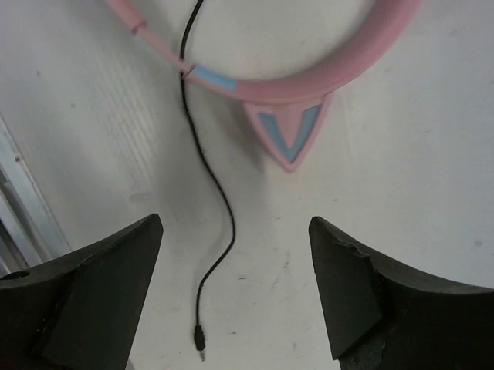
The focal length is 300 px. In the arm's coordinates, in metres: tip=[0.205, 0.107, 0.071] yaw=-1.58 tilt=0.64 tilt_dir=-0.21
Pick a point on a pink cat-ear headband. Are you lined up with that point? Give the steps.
Pink cat-ear headband: at (285, 108)
Where the gripper would land if it went straight down: (225, 191)
Gap right in the image ≈ 0.032 m
Gap up in the image ≈ 0.054 m
Image right, in the arm's axes = (cos(yaw), sin(yaw)) = (cos(-1.58), sin(-1.58)) = (-0.009, -1.000)
Image up, in the arm's axes = (-sin(yaw), cos(yaw)) = (1.000, -0.009)
Move = gap right × image right + gap up × image up = 0.032 × (-0.009, -1.000) + 0.054 × (1.000, -0.009) = (0.054, -0.032) m
Target = tip + move = (0.205, 0.107) + (0.054, -0.032) = (0.259, 0.075) m
Distance to move = √(0.054² + (-0.032)²) = 0.063 m
Lined up (within 0.02 m)? 0.063 ≥ 0.02, so no
